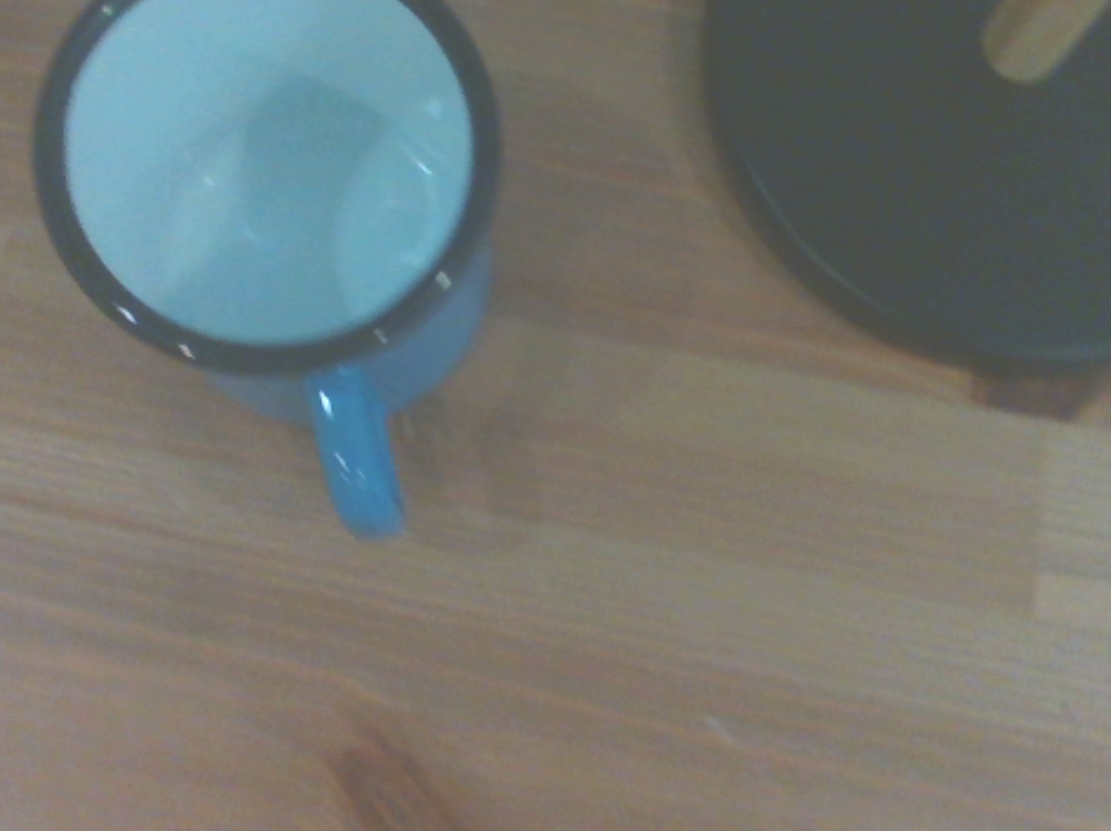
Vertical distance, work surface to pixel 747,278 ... 0.0 in
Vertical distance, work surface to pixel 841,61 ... 0.6 in
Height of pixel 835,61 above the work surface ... 0.6 in
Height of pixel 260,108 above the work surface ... 0.9 in
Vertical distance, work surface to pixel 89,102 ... 2.9 in
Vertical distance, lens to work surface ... 13.5 in
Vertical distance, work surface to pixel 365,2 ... 2.7 in
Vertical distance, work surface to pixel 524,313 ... 0.0 in
